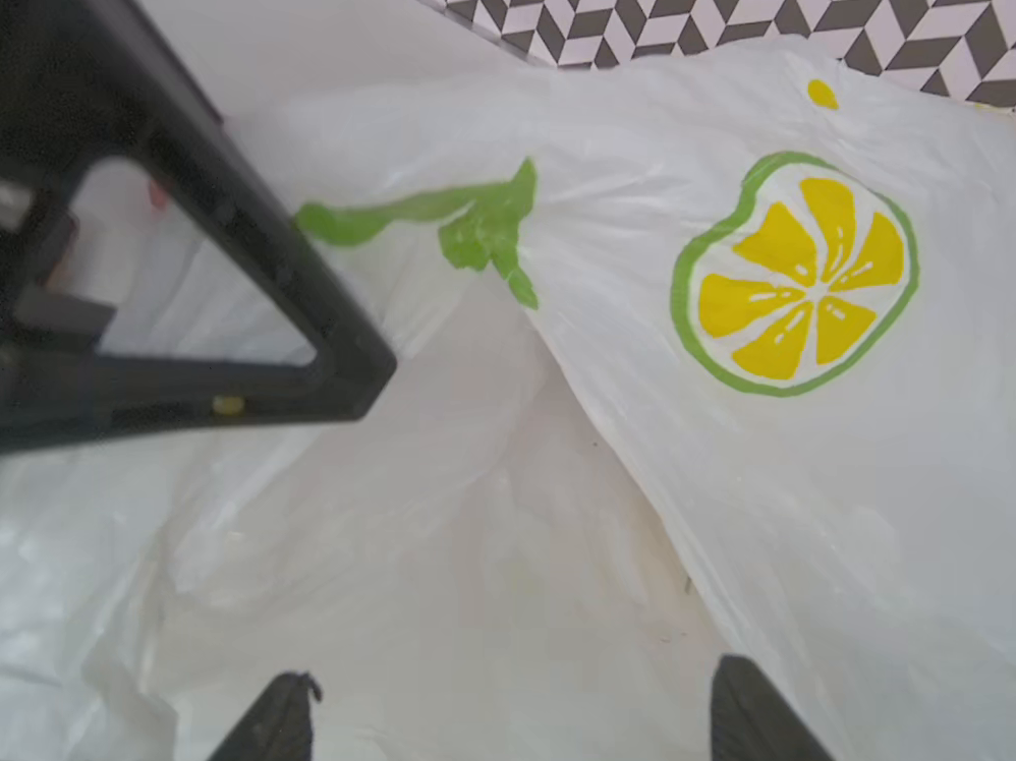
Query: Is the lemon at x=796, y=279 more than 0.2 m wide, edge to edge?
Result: no
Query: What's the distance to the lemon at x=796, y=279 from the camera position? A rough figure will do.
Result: The depth is 7 in.
